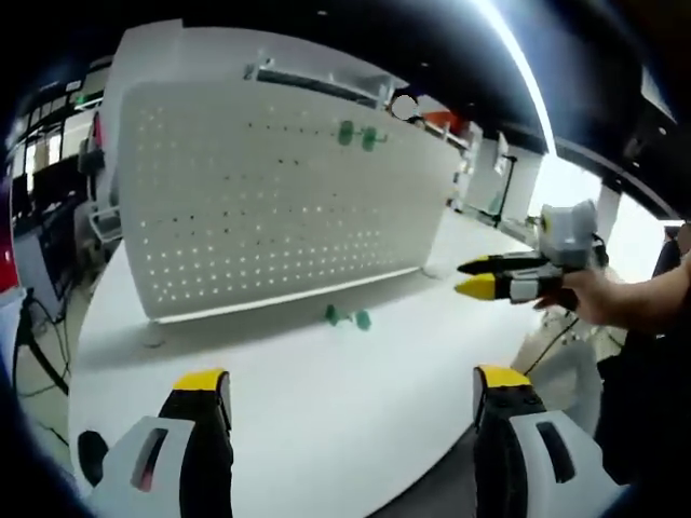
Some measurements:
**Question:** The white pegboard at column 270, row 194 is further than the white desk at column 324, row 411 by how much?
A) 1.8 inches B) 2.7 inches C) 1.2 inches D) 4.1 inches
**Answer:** B)

